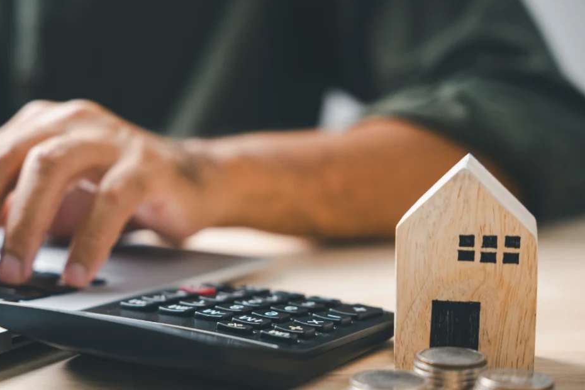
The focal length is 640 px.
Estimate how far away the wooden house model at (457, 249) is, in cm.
30.4
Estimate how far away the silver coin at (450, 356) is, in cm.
27.8
